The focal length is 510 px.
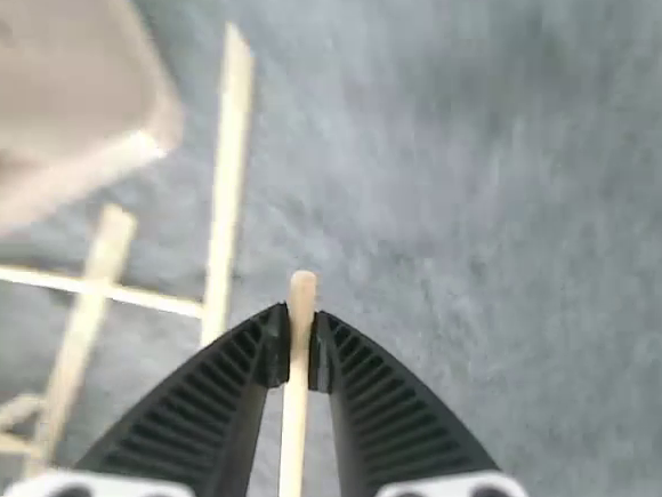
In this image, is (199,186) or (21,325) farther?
(21,325)

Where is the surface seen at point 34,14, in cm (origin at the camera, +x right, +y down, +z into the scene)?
(-11.7, -9.2, 20.2)

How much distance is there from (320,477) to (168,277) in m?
0.114

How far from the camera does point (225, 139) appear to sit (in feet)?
0.682

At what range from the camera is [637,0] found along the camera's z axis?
0.177 metres

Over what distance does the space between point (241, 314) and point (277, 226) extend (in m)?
0.043

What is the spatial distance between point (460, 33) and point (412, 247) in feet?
0.271

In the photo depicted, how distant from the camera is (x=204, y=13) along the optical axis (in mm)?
195

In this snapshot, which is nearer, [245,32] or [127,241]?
[245,32]

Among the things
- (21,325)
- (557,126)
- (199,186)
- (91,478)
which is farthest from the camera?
(21,325)

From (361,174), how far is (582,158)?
0.084 m

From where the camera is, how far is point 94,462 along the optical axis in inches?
3.17

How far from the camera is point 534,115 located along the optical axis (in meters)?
0.192

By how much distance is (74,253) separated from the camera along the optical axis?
0.227 meters

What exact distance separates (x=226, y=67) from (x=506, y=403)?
7.04 inches

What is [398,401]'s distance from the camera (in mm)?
96

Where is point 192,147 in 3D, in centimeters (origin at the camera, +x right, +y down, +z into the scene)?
(-5.7, -4.1, 21.0)

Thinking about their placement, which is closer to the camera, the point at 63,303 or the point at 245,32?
the point at 245,32

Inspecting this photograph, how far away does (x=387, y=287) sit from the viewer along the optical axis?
8.49 inches

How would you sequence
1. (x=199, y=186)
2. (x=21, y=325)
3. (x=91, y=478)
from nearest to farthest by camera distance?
(x=91, y=478)
(x=199, y=186)
(x=21, y=325)

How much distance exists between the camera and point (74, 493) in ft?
0.238

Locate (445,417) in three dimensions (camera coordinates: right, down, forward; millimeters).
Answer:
(20, 30, 91)

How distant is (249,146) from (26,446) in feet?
0.606
